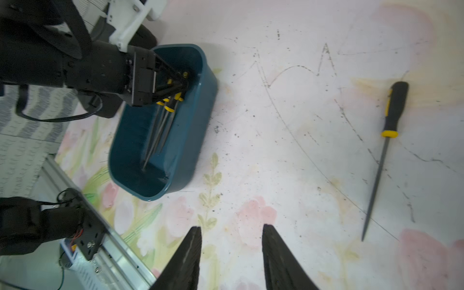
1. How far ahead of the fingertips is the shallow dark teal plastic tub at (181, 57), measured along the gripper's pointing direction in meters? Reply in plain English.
Approx. 0.279m.
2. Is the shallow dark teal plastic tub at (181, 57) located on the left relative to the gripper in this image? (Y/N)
Y
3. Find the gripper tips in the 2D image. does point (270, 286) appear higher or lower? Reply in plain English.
Point (270, 286) is lower in the 2D image.
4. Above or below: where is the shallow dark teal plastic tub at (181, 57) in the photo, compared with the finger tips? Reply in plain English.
In the photo, the shallow dark teal plastic tub at (181, 57) is above the finger tips.
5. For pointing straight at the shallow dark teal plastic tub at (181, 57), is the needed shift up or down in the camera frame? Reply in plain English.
It has to go up to point at the shallow dark teal plastic tub at (181, 57).
